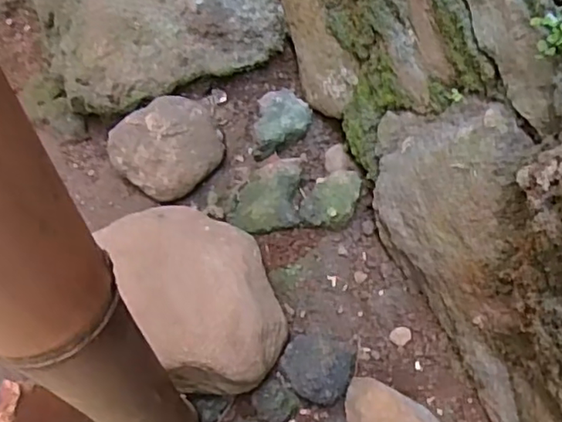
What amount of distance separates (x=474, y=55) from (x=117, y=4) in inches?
21.84

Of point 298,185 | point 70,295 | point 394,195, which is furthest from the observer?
point 298,185

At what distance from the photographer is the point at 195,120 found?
0.753m

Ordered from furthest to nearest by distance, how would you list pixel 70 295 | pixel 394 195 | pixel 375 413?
1. pixel 394 195
2. pixel 375 413
3. pixel 70 295

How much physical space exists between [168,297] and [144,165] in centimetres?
22.1

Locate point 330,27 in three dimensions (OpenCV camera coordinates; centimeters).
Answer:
(5.9, -21.9, 72.2)

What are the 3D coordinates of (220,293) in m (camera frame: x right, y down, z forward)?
(-0.060, 0.081, 0.602)

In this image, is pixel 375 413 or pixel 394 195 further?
pixel 394 195

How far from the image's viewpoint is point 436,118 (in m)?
0.582

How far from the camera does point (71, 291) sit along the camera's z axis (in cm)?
24.7

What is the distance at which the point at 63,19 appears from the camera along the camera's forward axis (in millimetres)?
889

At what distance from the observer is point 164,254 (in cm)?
64.3

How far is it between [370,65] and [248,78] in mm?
259

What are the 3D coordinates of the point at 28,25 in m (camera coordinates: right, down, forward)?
(-0.408, -0.299, 1.005)

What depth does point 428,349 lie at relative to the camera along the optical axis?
628mm

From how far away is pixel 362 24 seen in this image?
65.8 centimetres

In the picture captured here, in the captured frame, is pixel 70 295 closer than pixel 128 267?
Yes

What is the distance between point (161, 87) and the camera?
2.696 feet

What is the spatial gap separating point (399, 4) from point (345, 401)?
1.286 ft

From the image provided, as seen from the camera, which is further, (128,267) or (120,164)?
(120,164)

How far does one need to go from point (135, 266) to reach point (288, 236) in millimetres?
184

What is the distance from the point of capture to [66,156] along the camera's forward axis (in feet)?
2.799

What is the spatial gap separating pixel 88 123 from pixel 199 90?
0.164 metres
